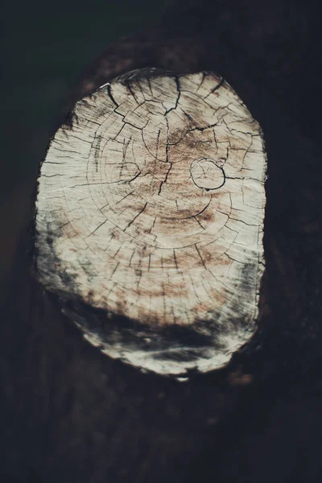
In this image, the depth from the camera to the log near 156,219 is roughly 30.3 centimeters.
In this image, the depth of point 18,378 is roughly 40.0 centimeters.
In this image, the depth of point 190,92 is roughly 29.9 centimeters.
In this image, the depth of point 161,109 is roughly 29.8 centimeters.
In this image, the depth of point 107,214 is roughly 30.4 centimeters.
